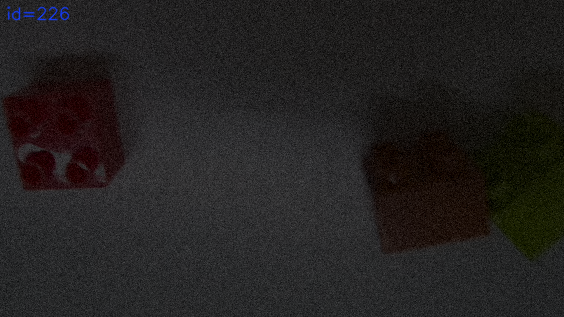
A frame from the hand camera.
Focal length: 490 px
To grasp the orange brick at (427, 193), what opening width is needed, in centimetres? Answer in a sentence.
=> The width of the orange brick at (427, 193) is 3.1 cm.
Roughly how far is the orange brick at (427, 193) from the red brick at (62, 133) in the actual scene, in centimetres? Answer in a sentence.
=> As the crow flies, the orange brick at (427, 193) to the red brick at (62, 133) is 11.5 cm.
